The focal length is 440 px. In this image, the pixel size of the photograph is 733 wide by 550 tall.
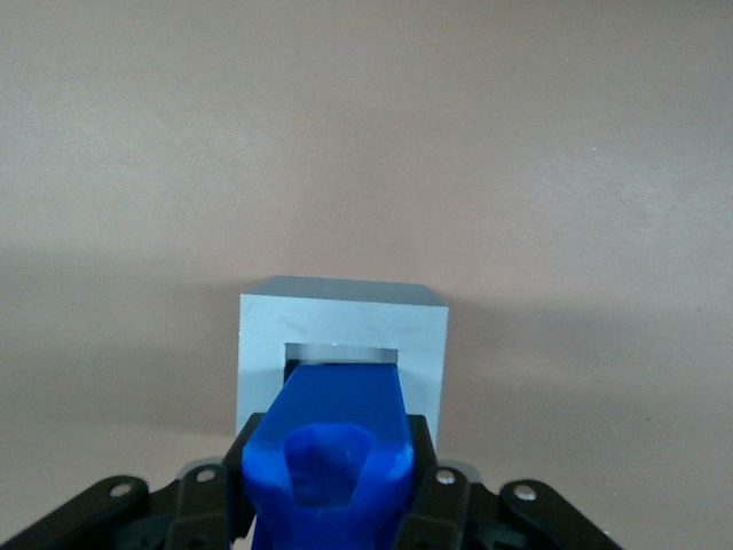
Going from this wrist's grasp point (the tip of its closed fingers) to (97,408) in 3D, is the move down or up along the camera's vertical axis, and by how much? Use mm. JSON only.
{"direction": "down", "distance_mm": 29}

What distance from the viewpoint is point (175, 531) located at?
80 mm

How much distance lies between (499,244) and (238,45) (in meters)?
0.19

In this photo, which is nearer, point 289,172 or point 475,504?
point 475,504

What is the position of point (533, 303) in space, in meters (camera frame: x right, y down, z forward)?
(0.101, 0.017, 0.275)

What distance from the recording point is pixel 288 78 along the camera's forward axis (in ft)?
0.84

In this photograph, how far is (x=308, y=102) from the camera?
25.8 cm

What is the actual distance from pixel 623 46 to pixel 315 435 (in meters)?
0.28

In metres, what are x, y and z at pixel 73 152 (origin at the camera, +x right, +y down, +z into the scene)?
(-0.174, -0.072, 0.256)

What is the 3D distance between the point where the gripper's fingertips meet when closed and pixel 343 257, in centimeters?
13.0

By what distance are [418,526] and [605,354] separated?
24.3cm

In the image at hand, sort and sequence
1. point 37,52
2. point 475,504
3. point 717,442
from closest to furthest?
point 475,504, point 37,52, point 717,442

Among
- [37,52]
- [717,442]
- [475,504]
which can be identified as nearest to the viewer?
[475,504]

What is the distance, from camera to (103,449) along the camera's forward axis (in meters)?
0.28

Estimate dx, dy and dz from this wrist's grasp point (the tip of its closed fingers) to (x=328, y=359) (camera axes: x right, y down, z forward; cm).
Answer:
(-1.0, -1.5, 4.5)

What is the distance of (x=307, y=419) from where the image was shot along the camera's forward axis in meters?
0.13

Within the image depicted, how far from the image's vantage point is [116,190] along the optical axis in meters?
0.26

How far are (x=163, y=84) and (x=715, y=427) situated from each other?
0.41 metres

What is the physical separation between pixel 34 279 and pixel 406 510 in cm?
26.7

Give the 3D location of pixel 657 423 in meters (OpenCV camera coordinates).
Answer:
(0.187, 0.097, 0.286)

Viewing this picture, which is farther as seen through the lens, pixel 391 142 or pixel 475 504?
pixel 391 142

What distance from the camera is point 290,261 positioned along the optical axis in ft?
0.88

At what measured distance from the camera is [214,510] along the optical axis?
0.09 meters

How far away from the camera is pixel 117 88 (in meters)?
0.25

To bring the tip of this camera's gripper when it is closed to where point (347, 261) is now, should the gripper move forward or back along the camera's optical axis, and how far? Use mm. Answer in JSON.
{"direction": "forward", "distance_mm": 113}

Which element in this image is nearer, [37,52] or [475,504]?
[475,504]

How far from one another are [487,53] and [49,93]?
25.5 centimetres
